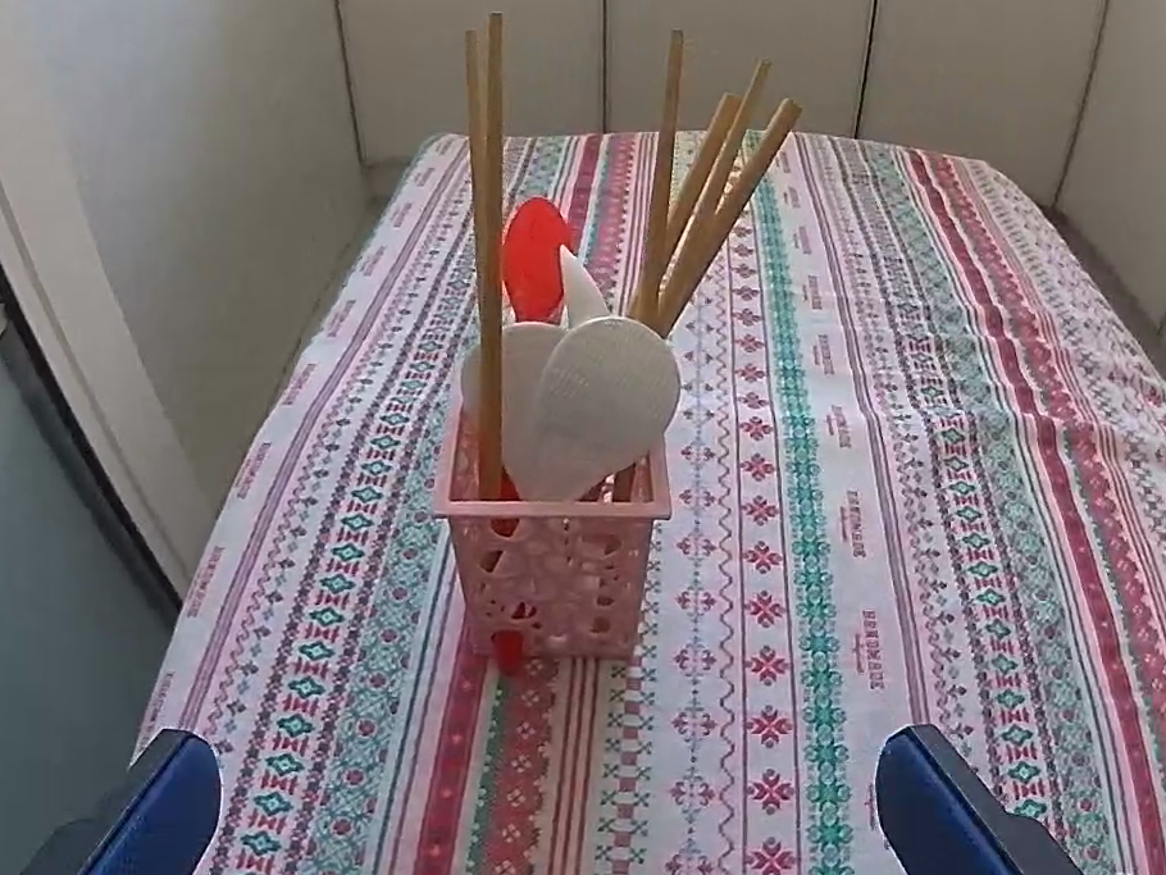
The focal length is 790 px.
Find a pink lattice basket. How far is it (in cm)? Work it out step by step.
Position in the image: (558, 575)
Opposite edges: (446, 523), (647, 564)
Apparent size = √((647 − 446)² + (564 − 523)²) = 205 px
True size ≈ 7.3 cm
Depth = focal length × true size / apparent size = 790 × 7.3 / 205 = 28.1 cm
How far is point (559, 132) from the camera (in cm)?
115.5
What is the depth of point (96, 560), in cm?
43.3
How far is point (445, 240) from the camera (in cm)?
56.5
